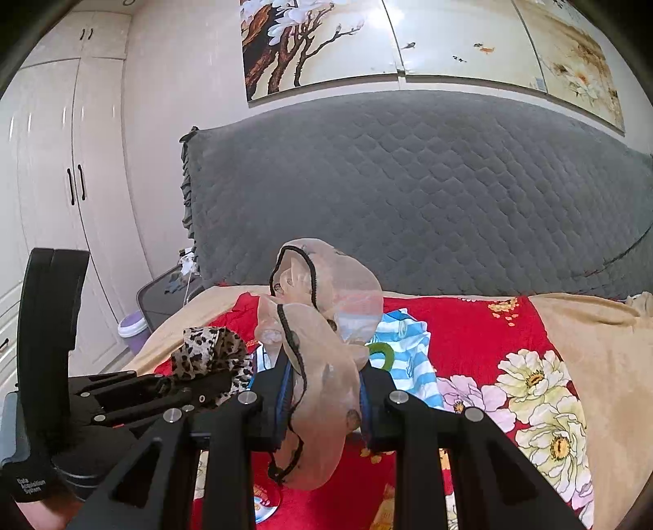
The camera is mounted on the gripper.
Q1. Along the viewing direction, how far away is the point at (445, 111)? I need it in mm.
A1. ~512 mm

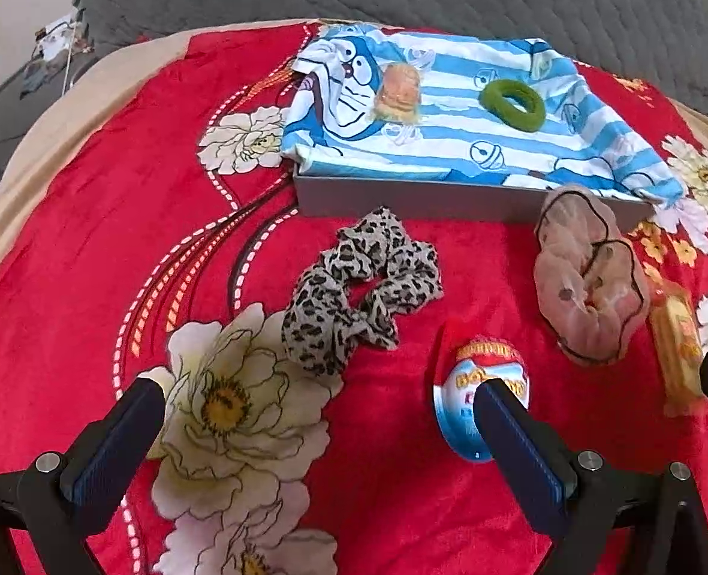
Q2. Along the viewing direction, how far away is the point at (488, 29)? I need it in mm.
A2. ~522 mm

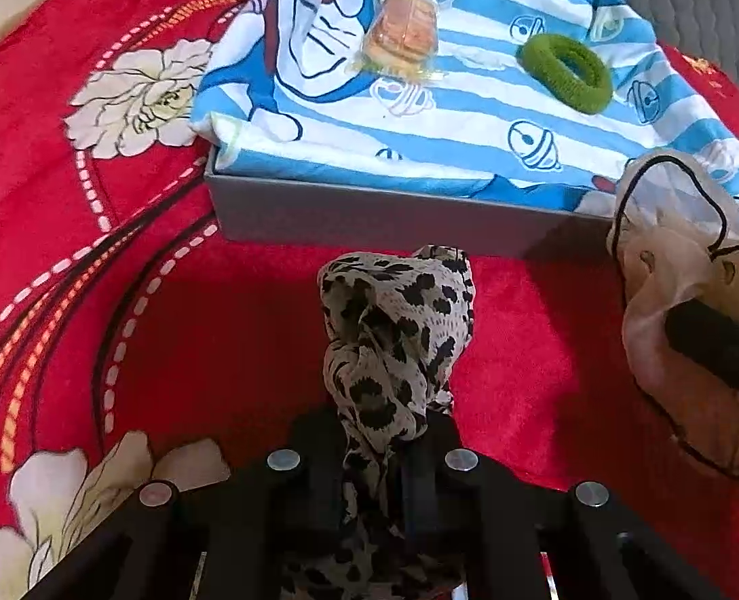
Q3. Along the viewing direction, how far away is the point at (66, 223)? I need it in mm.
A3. ~135 mm

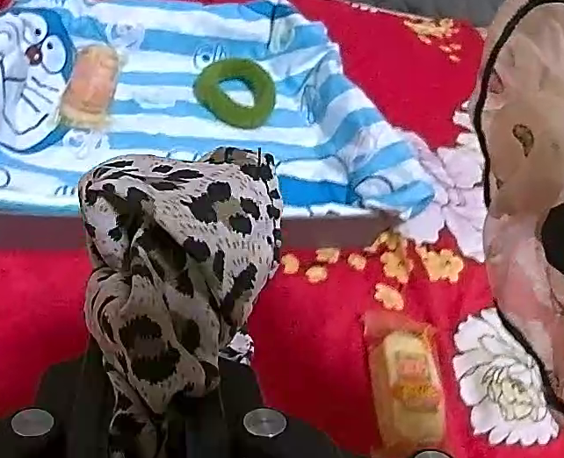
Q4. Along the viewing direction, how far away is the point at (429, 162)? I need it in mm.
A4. ~498 mm

